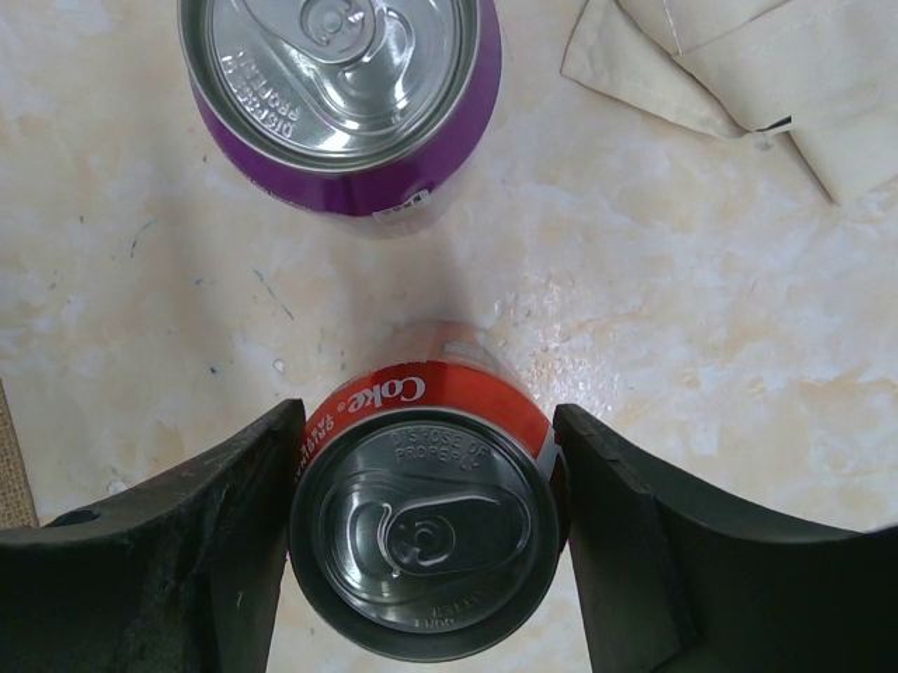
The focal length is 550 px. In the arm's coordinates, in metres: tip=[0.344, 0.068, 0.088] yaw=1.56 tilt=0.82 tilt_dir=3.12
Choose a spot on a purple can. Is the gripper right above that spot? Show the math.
Purple can: at (347, 105)
Going straight down, the gripper lands at: (435, 415)
Gap right in the picture ≈ -0.017 m
Gap up in the picture ≈ 0.066 m
Picture right, in the arm's axes = (cos(yaw), sin(yaw)) = (cos(1.56), sin(1.56)) = (0.011, 1.000)
Picture up, in the arm's axes = (-sin(yaw), cos(yaw)) = (-1.000, 0.011)
Move = gap right × picture right + gap up × picture up = -0.017 × (0.011, 1.000) + 0.066 × (-1.000, 0.011) = (-0.066, -0.016) m
Goal = tip + move = (0.344, 0.068) + (-0.066, -0.016) = (0.278, 0.052) m
Length of the move = √((-0.066)² + (-0.016)²) = 0.068 m
Lined up (within 0.02 m)? 0.068 ≥ 0.02, so no
